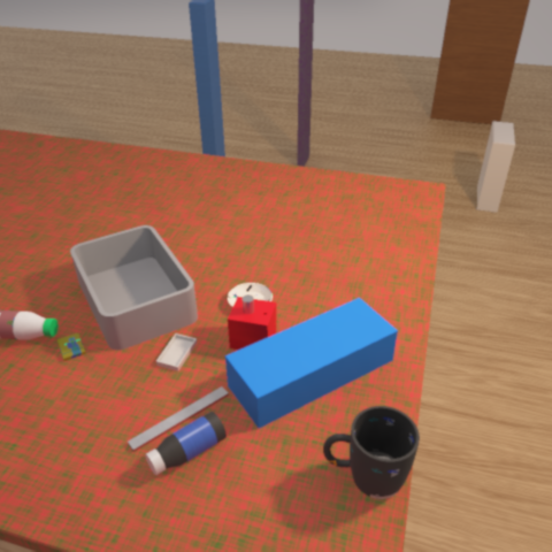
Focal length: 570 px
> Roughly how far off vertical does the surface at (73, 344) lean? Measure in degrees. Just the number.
90
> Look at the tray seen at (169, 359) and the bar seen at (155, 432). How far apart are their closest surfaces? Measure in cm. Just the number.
7.4
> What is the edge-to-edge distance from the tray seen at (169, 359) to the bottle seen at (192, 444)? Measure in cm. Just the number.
12.1
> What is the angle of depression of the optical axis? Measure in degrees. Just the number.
38
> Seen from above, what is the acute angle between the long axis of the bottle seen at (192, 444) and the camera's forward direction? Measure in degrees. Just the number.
53
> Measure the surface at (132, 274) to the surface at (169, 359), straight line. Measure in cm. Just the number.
24.9
